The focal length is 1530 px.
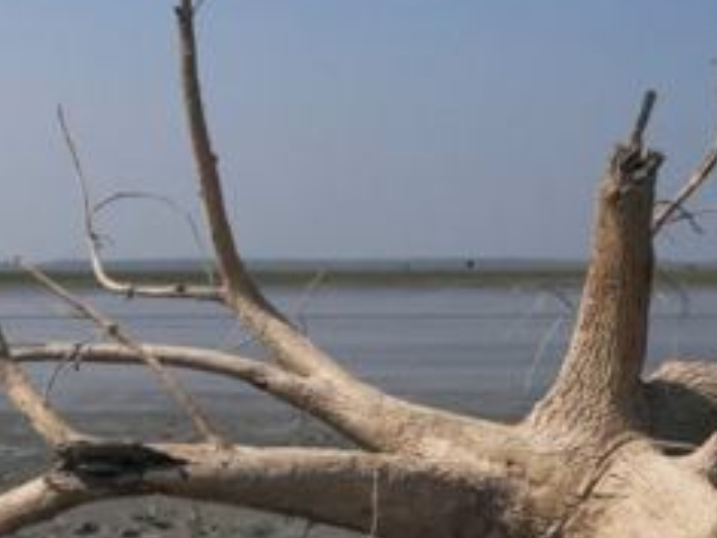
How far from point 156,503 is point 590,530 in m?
3.54

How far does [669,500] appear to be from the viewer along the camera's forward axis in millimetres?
4832

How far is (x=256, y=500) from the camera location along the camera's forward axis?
5023 mm

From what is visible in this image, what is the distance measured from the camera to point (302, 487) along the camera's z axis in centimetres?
500

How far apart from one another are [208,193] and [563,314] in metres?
1.47

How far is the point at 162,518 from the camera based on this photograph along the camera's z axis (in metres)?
7.58

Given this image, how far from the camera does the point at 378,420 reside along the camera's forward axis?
5418 millimetres

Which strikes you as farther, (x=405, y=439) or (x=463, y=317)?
(x=463, y=317)

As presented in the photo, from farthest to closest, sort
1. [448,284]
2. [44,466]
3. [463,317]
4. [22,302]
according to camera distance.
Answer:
[448,284], [22,302], [463,317], [44,466]

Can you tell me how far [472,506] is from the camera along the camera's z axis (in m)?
5.13

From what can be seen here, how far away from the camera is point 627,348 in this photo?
5324 mm

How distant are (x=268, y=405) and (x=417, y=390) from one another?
180cm

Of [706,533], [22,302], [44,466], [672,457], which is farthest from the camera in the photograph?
[22,302]

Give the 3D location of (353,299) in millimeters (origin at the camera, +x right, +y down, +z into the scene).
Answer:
(-124, 804, 40120)

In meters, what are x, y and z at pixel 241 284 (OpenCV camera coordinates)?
(-0.47, 0.06, 6.12)

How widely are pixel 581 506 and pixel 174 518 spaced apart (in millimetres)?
3074

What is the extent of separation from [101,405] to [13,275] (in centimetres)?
5279

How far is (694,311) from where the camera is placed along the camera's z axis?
3115cm

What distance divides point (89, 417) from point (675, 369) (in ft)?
22.8

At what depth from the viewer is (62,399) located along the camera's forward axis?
13251 mm

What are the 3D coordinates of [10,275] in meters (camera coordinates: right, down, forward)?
(-14.76, 0.26, 64.63)

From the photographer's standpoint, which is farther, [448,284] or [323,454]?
[448,284]
